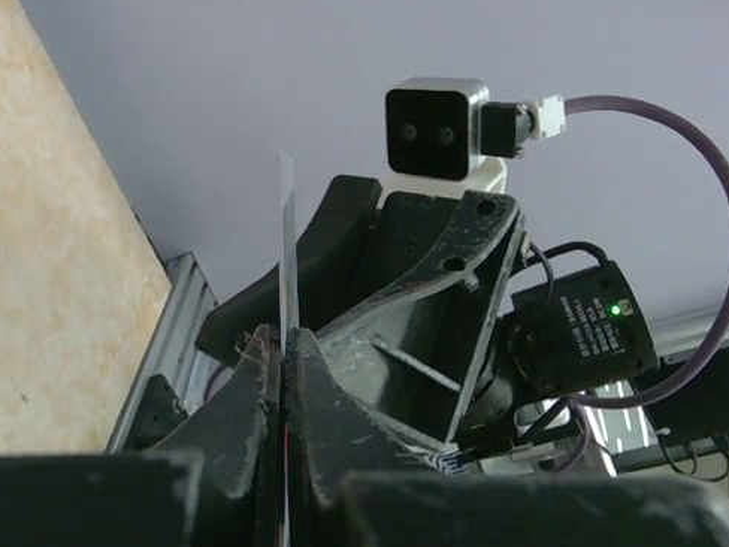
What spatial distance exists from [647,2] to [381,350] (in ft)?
1.85

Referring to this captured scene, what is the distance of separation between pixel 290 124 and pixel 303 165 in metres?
0.05

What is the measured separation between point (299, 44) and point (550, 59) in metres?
0.25

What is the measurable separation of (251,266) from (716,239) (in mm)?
525

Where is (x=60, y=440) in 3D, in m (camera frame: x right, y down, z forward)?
(-0.208, 0.114, 0.421)

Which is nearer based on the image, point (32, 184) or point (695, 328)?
point (32, 184)

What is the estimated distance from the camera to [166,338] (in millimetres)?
623

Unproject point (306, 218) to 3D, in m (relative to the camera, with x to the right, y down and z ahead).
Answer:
(-0.068, -0.062, 0.731)

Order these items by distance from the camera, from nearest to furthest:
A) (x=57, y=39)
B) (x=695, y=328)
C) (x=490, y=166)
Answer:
(x=490, y=166) → (x=57, y=39) → (x=695, y=328)

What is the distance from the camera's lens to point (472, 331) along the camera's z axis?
248mm

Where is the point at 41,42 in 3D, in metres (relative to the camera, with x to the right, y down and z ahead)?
(-0.297, -0.212, 0.553)

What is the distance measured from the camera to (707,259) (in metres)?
0.78

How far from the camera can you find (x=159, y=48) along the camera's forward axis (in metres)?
0.62

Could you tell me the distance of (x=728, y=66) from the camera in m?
0.66

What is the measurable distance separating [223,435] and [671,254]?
776 millimetres

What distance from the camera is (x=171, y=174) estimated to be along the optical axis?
69.6cm

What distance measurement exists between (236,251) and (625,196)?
1.429 ft

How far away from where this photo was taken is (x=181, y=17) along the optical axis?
0.61m

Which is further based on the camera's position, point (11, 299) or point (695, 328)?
point (695, 328)

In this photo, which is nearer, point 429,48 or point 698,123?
point 429,48

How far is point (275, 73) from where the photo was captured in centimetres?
64.6

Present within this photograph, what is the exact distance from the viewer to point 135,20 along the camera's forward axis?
0.61 m

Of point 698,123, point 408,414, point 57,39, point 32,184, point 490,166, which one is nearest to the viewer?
point 408,414
